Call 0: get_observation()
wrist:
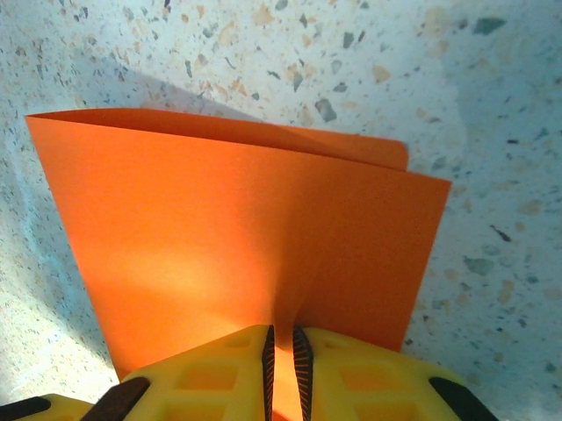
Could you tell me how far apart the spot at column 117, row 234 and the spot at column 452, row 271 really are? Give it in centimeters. 9.2 cm
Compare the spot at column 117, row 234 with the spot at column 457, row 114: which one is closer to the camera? the spot at column 457, row 114
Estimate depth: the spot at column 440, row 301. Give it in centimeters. 6.8 cm
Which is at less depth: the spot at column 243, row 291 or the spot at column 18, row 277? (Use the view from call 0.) the spot at column 243, row 291
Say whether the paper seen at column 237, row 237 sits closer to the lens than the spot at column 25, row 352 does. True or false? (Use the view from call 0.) true
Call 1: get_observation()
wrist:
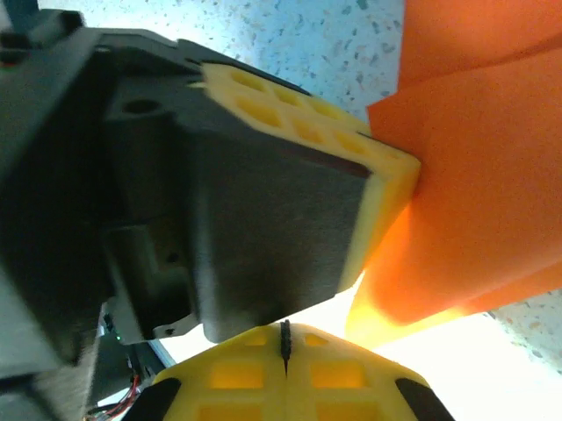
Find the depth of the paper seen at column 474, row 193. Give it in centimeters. 8.5 cm
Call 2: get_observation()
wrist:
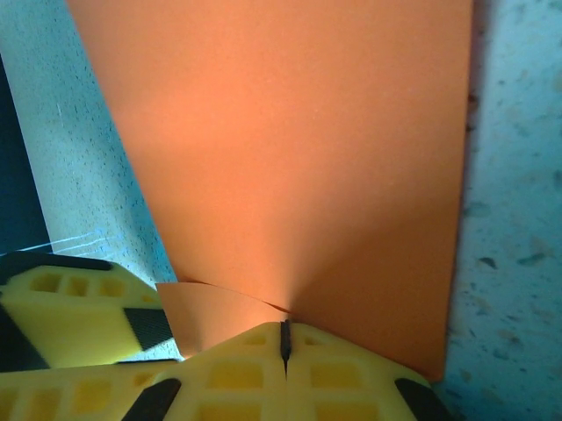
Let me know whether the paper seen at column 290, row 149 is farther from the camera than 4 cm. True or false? true
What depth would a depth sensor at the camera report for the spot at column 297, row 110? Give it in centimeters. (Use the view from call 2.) 7.0 cm
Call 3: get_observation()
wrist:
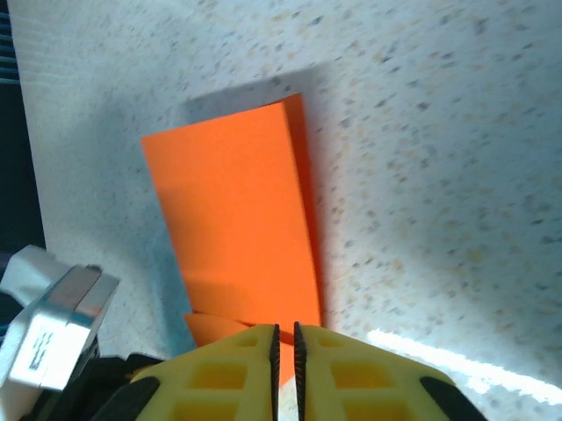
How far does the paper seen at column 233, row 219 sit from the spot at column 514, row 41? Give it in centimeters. 11.7 cm
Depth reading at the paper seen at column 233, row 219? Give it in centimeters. 15.7 cm
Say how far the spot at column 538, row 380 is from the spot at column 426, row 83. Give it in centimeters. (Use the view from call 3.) 8.5 cm
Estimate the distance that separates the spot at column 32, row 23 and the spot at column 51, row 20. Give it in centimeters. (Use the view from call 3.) 11.0 cm
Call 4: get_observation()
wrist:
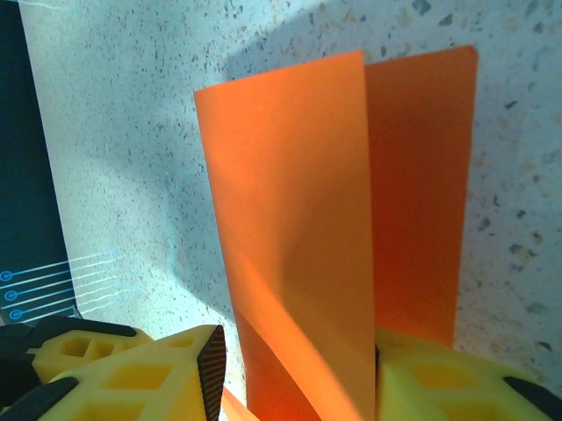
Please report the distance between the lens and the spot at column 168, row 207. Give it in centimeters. 21.5 cm
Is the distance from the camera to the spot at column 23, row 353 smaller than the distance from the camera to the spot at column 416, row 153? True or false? false
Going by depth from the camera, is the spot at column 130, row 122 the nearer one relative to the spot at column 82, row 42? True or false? true
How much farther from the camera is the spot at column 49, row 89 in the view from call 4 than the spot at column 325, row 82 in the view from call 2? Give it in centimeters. 37.9 cm
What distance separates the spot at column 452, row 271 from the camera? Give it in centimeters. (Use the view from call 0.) 6.5 cm
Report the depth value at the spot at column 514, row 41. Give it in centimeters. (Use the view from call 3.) 8.2 cm
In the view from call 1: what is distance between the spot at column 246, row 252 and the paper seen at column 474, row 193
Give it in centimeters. 5.9 cm
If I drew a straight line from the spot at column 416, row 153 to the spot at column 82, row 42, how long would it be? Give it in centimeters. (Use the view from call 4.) 31.7 cm
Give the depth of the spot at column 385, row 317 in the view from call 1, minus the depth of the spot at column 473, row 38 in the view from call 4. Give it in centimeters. 3.4 cm
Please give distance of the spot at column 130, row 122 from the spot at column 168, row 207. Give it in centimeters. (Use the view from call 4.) 7.3 cm
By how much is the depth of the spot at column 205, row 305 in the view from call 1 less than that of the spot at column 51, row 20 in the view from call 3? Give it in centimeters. 30.7 cm
